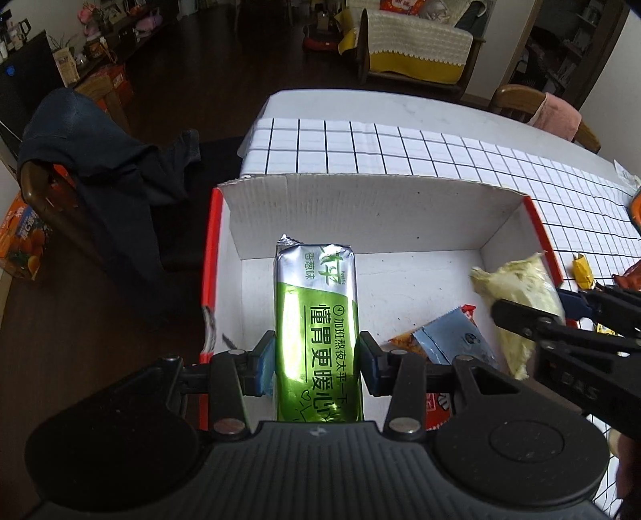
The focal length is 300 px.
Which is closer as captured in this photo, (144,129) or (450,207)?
(450,207)

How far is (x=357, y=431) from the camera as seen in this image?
59 millimetres

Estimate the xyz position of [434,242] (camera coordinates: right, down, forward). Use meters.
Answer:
(0.123, -0.026, 0.298)

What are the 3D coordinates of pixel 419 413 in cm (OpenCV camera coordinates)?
(2.5, 3.6, 6.4)

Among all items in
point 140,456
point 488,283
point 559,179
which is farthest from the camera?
point 559,179

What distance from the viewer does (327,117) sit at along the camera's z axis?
0.417 metres

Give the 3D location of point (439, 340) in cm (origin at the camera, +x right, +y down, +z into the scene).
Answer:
(9.9, 6.0, 22.5)

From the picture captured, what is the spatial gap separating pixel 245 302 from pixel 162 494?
244 mm

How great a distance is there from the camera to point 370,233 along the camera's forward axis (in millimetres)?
278

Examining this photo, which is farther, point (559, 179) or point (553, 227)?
point (559, 179)

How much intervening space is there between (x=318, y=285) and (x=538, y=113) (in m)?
0.905

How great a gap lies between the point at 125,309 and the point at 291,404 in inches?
43.82

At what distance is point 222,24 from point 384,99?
3.275 m

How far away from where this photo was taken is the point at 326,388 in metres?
0.133

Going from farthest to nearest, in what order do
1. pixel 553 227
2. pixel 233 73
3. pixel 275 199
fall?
pixel 233 73, pixel 553 227, pixel 275 199

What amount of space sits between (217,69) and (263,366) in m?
2.389

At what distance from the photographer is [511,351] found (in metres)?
0.159

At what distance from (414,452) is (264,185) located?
198 millimetres

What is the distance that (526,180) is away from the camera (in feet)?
1.310

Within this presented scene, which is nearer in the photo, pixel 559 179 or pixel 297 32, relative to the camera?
pixel 559 179

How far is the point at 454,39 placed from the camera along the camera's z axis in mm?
1306

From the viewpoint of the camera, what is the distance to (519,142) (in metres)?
0.452

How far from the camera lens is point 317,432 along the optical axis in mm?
59
